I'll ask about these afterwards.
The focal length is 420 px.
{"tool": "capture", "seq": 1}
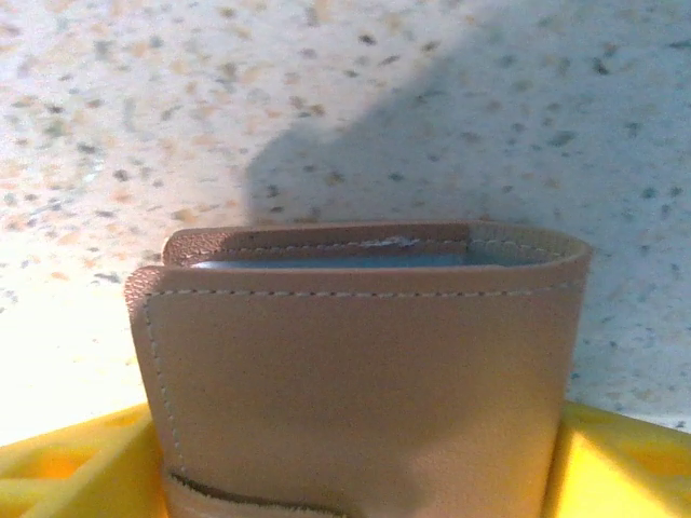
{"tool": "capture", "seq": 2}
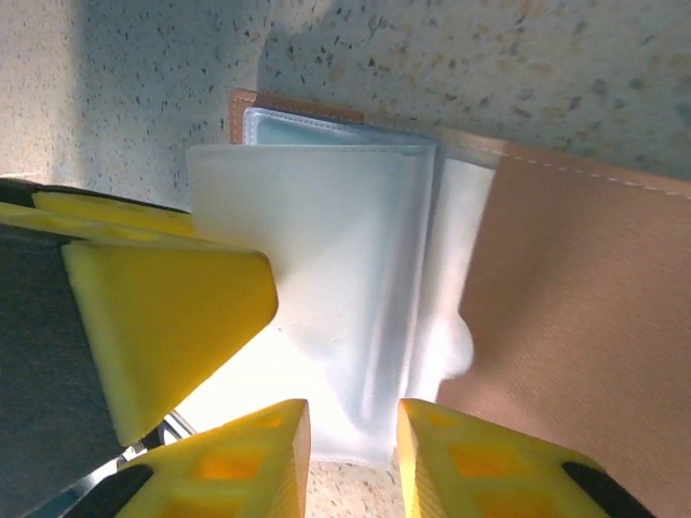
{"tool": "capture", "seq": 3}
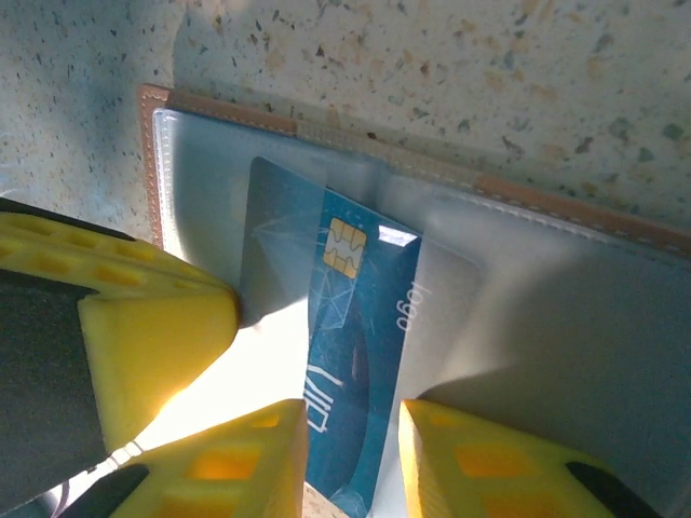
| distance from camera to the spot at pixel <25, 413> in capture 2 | 6.5 cm |
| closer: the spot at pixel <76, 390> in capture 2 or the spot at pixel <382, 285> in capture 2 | The spot at pixel <76, 390> in capture 2 |
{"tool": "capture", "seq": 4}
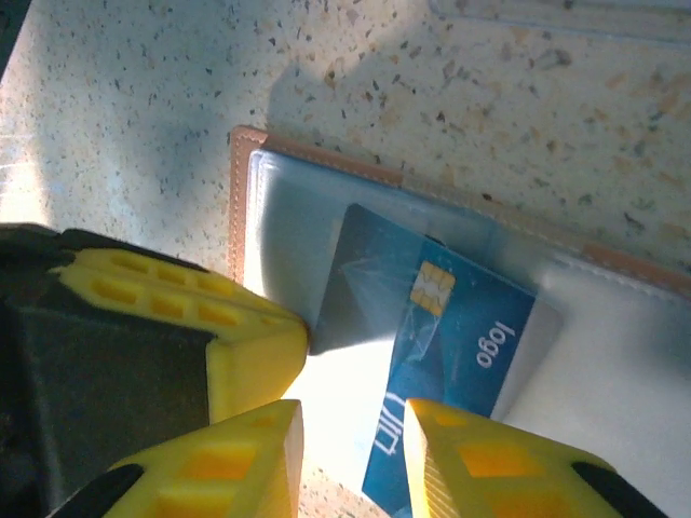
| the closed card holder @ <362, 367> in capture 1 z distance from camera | 6.3 cm |
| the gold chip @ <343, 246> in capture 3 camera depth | 9.3 cm |
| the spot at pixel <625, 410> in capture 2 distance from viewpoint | 9.2 cm |
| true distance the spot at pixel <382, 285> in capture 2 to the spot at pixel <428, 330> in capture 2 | 1.8 cm |
